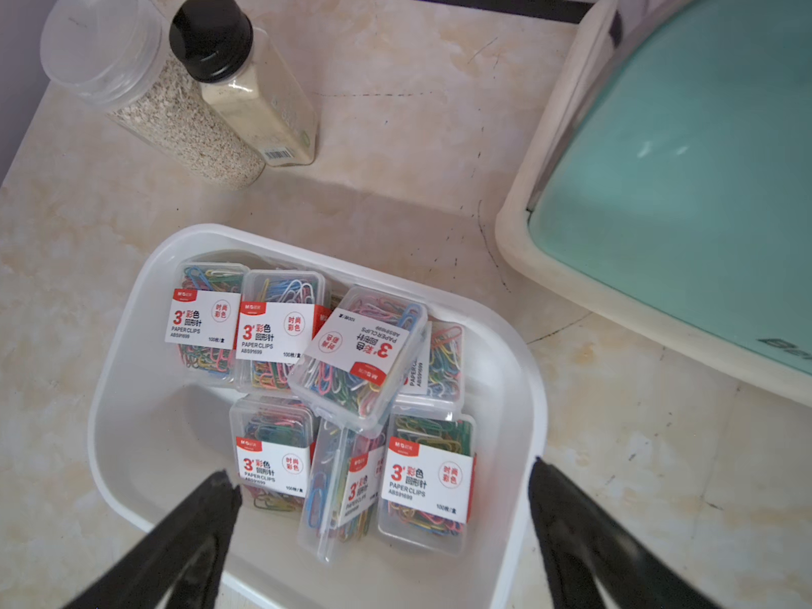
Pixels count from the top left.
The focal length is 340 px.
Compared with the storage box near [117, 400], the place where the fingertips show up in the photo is lower.
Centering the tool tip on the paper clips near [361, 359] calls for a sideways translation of 0.5 inches left.
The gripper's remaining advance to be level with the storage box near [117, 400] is 4.0 inches.
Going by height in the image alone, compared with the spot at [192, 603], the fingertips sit higher.
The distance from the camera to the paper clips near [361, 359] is 6.7 inches.
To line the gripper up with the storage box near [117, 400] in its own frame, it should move 6.6 inches left and 2.5 inches down.
